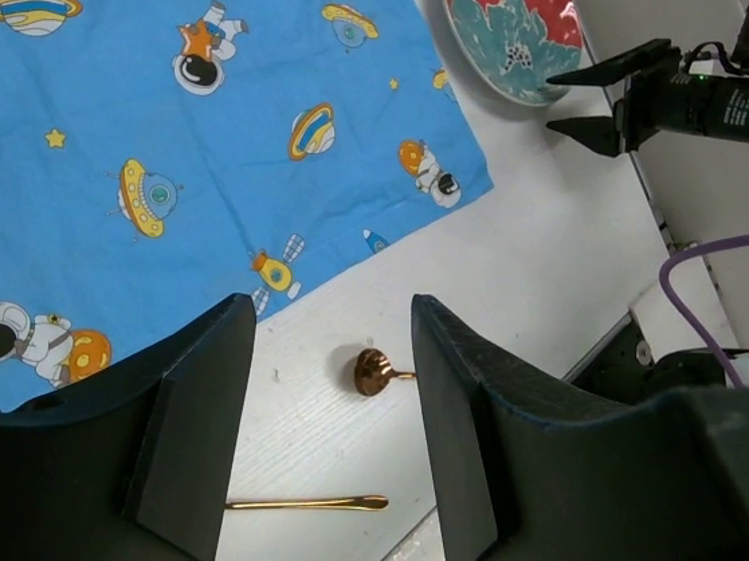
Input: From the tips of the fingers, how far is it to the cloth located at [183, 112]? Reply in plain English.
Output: That's about 29.1 cm.
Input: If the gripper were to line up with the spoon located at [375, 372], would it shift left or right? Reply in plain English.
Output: Pretty sure it's right.
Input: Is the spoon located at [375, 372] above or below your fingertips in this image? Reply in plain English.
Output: The spoon located at [375, 372] appears below the fingertips in the image.
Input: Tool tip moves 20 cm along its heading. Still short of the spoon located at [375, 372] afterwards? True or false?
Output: false
